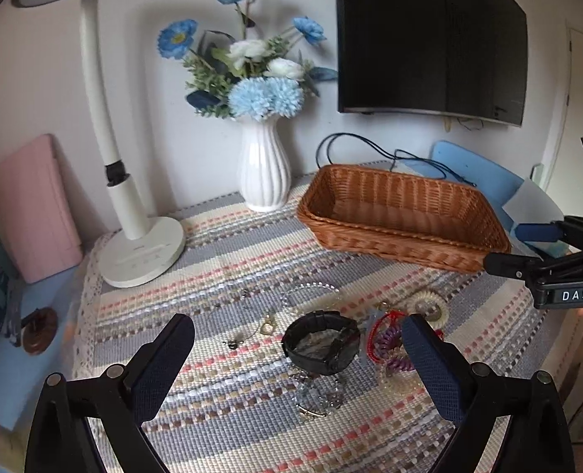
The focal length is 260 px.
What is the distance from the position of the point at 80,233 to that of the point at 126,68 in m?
0.314

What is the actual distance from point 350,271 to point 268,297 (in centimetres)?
10.9

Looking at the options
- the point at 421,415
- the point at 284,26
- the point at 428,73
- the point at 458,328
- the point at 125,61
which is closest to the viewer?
the point at 421,415

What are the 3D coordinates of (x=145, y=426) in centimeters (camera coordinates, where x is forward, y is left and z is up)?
(16.2, 14.1, -17.9)

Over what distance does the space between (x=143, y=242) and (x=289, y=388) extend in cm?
31.1

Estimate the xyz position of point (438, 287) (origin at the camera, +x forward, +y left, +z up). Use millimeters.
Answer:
(286, -188, -66)

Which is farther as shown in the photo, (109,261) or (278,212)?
(278,212)

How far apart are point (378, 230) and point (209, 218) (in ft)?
0.941

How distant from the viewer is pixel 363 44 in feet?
1.076

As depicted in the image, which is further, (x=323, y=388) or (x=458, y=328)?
(x=458, y=328)

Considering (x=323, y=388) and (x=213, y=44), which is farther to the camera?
(x=213, y=44)

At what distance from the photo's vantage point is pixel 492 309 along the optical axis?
9.53 inches

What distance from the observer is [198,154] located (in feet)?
1.416

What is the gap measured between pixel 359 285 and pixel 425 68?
1.509 ft

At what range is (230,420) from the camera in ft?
0.586

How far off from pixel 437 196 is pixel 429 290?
190 mm

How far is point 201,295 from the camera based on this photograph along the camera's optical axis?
298 millimetres

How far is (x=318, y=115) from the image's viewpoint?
0.487 meters

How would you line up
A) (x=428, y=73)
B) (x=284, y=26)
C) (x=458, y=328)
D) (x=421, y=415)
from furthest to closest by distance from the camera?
(x=428, y=73), (x=284, y=26), (x=458, y=328), (x=421, y=415)

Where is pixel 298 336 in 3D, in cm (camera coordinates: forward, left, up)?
(24.0, -0.7, -9.9)

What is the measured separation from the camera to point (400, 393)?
189 millimetres

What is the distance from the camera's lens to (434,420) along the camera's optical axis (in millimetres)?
159

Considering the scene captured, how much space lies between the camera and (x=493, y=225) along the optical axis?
0.926ft
